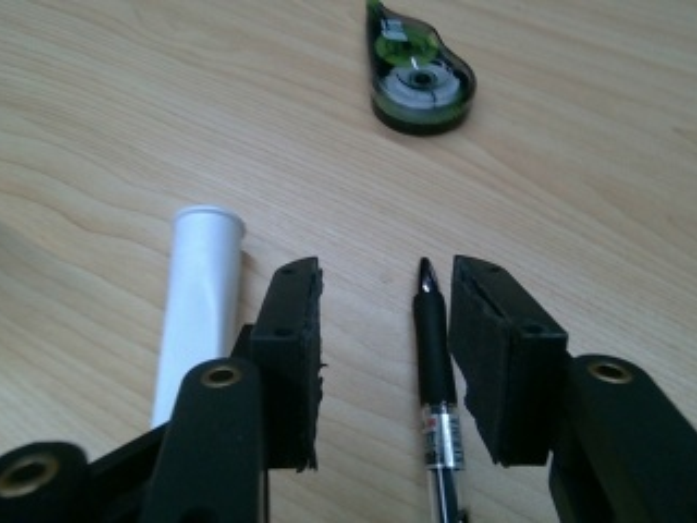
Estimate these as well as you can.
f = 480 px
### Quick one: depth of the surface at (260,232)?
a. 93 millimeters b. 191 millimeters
b

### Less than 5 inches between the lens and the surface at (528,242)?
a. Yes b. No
b

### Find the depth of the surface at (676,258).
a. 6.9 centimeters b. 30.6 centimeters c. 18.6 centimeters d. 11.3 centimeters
c

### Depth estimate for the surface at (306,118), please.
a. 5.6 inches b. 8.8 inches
b

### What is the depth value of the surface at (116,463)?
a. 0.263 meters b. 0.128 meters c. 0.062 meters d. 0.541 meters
c

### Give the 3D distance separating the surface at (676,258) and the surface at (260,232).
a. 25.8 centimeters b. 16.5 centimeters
b

